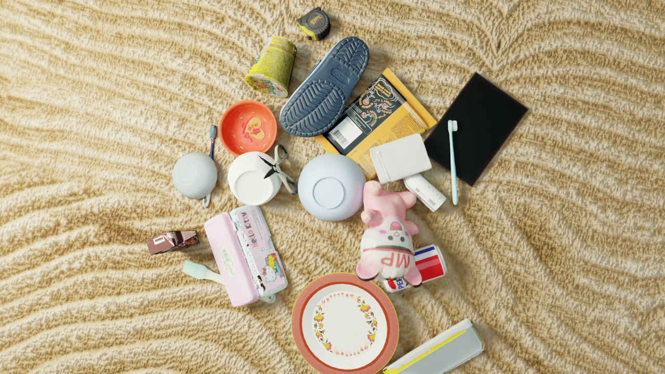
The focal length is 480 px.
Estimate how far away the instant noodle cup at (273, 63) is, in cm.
103.6
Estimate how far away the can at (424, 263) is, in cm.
99.0
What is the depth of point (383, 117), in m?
1.017
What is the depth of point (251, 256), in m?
0.984
